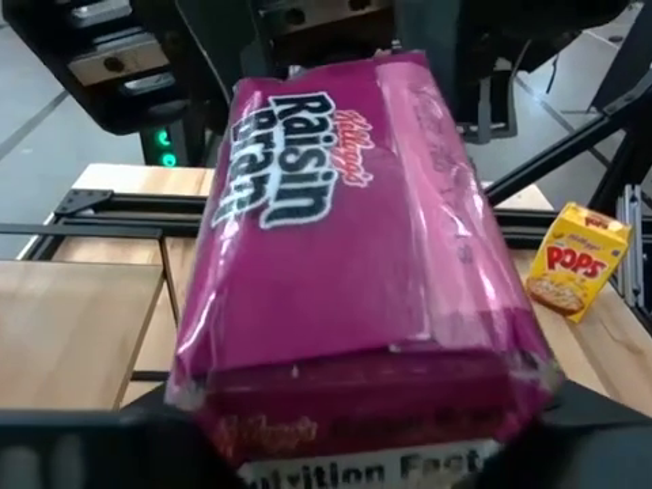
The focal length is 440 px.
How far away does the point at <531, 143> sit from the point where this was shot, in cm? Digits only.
269.3
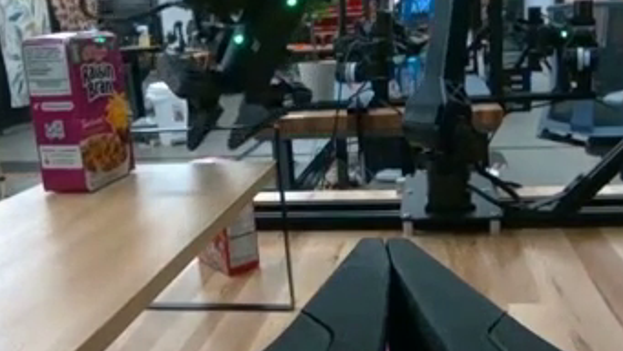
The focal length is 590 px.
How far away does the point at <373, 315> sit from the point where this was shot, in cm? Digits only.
7.3
